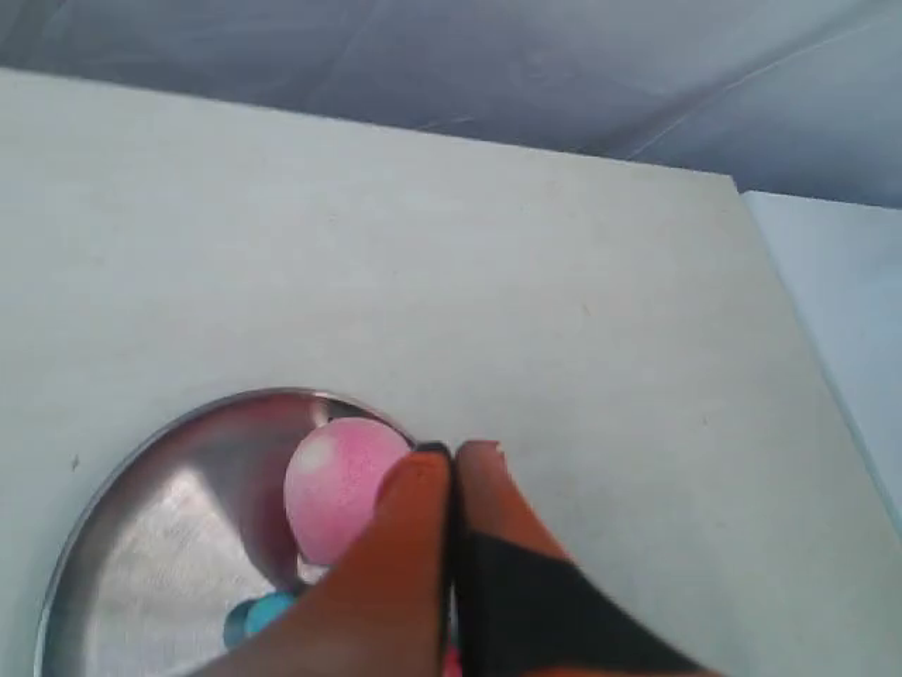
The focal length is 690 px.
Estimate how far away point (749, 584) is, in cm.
65.2
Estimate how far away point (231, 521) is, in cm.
39.8
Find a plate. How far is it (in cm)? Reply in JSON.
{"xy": [168, 492], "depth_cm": 38.3}
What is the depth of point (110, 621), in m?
0.344
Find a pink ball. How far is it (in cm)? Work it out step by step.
Position in the image: (338, 487)
Edges: (297, 545), (370, 421)
Size in the image = √((370 - 297)² + (545 - 421)²) = 144 px
True size ≈ 7.8 cm
Distance = focal length · true size / size in the image = 690 · 7.8 / 144 = 37.4 cm
